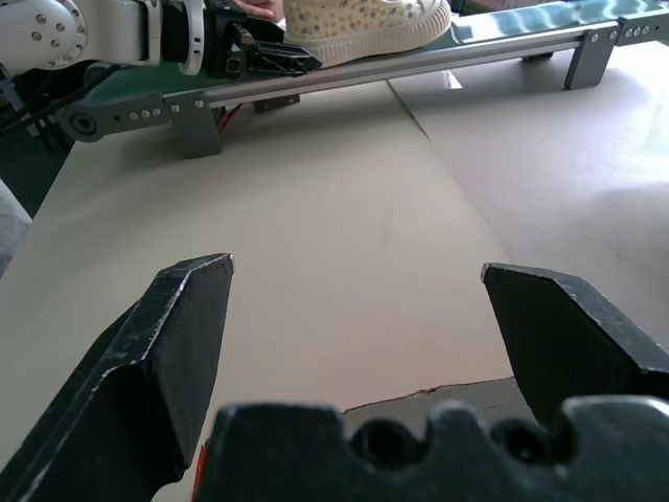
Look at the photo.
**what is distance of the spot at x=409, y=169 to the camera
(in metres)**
0.397 m

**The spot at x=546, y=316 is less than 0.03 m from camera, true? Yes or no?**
no

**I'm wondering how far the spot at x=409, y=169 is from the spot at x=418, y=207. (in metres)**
0.058 m

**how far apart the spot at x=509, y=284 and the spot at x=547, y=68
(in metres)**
0.562 m

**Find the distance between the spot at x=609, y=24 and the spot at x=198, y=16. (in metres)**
0.429 m

